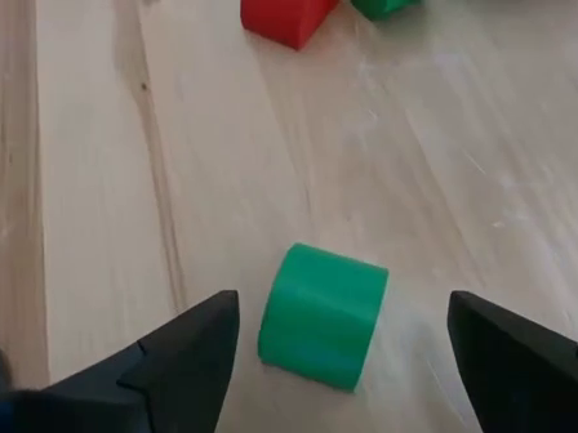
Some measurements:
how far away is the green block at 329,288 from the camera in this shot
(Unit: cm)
Approximately 11.5 centimetres.

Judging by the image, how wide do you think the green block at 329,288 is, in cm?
Close to 2.9 centimetres.

